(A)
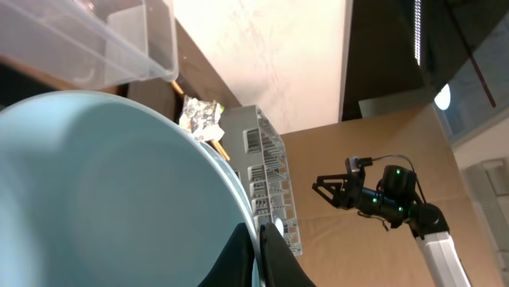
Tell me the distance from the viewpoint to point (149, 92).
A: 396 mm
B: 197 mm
A
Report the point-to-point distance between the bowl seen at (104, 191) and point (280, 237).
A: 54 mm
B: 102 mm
B
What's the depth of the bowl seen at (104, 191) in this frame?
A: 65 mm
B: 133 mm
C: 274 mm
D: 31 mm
B
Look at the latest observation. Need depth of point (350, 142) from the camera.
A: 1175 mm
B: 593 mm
A
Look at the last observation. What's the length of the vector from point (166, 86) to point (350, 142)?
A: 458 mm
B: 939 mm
B
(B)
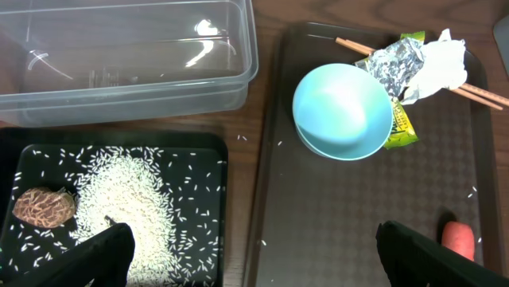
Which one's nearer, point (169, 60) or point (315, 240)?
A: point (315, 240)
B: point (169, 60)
A
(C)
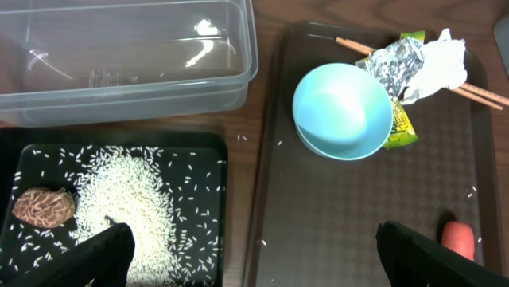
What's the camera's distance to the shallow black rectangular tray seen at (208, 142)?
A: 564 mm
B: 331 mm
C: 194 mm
B
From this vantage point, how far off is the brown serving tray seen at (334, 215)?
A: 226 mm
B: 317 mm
B
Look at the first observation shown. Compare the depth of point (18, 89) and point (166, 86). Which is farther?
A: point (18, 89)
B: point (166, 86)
B
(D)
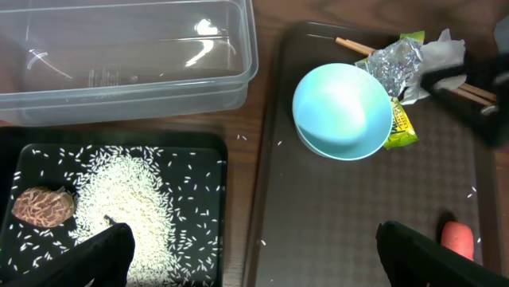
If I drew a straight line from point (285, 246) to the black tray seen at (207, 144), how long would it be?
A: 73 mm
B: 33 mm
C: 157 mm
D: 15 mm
C
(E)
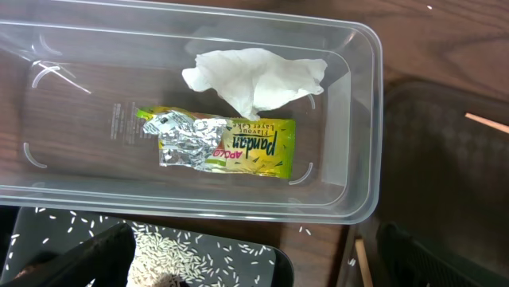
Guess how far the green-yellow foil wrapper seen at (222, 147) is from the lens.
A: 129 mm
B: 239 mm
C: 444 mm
B
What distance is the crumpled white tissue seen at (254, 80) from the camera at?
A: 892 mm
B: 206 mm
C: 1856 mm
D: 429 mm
B
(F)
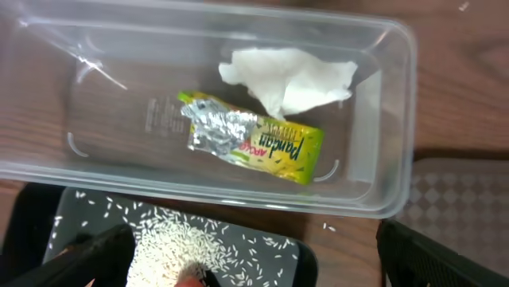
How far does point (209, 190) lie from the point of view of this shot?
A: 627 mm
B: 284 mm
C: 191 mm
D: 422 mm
C
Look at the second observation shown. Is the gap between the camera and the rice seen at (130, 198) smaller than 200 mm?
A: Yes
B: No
B
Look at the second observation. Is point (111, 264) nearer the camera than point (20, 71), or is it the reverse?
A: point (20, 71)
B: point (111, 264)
B
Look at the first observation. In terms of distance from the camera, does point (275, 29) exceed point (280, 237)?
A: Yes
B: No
A
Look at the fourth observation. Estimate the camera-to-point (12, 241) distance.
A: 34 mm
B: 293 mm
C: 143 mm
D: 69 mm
B
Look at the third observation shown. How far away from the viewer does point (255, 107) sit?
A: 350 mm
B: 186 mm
A
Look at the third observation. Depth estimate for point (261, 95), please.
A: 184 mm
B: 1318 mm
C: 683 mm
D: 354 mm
D
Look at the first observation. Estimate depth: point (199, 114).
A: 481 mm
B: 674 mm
A
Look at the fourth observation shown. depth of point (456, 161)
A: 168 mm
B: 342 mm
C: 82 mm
B
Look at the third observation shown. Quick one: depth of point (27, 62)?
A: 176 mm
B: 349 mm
B
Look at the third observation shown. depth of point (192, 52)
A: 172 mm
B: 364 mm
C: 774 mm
B
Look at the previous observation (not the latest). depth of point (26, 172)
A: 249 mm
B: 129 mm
A
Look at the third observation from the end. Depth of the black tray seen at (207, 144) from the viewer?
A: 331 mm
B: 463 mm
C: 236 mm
A
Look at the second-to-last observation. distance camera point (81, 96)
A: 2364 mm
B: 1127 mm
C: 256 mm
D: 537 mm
C
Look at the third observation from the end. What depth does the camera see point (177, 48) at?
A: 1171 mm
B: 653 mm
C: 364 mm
C
